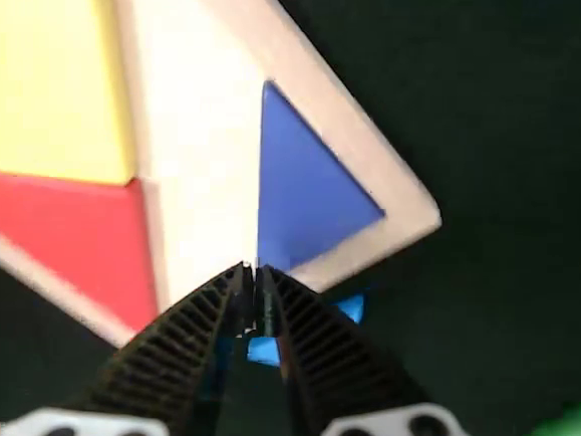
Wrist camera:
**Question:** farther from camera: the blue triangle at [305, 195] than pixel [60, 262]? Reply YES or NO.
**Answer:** NO

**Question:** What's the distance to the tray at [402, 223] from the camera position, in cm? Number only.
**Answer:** 13

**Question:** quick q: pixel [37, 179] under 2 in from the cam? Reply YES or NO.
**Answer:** NO

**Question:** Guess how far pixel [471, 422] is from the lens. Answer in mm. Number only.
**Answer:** 192

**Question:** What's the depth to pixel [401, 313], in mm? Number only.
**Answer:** 161

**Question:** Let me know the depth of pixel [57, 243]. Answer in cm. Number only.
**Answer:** 15

